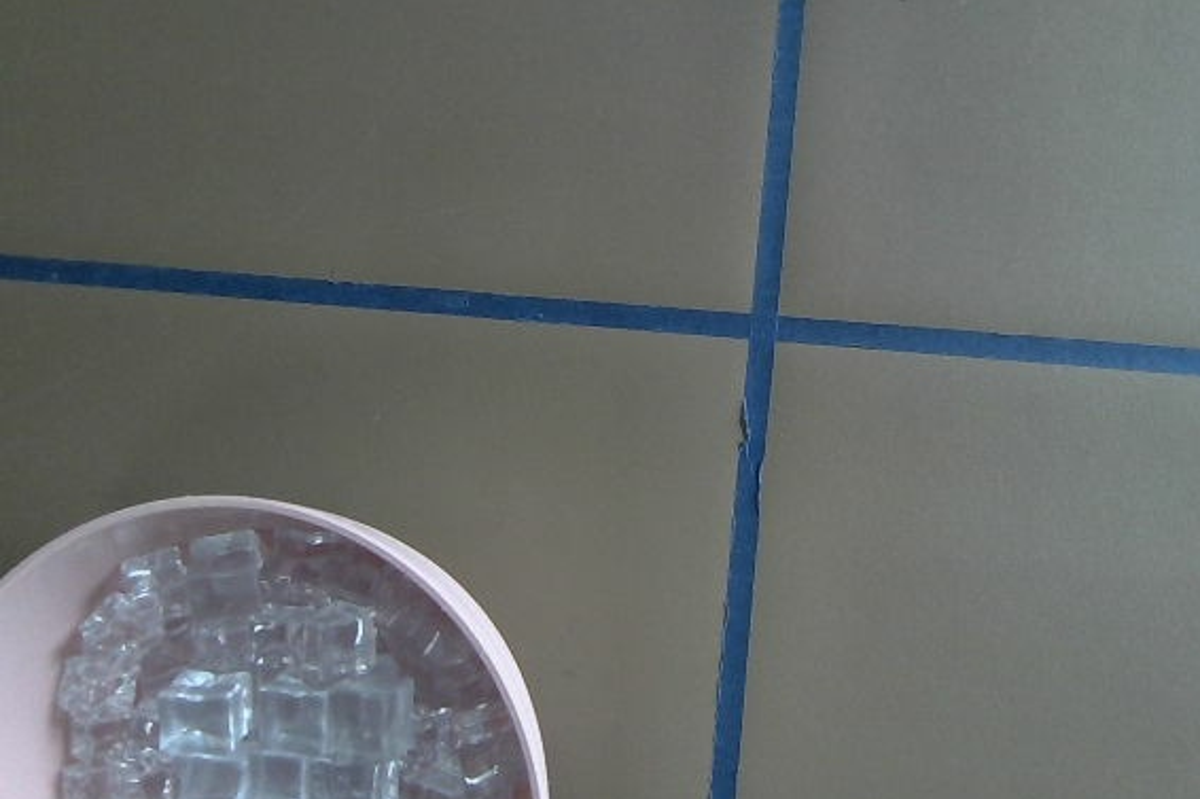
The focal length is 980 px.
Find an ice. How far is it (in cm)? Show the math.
Position in the image: (204, 706)
Endpoints: (160, 711), (251, 711)
Apparent span = 251 − 160 = 91 px
True span ≈ 3.1 cm
Distance from the camera = focal length × true span ÷ apparent span = 980 × 3.1 ÷ 91 = 33.4 cm
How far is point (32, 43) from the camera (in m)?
0.408
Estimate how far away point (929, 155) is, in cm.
38.2
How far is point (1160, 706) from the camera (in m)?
0.369
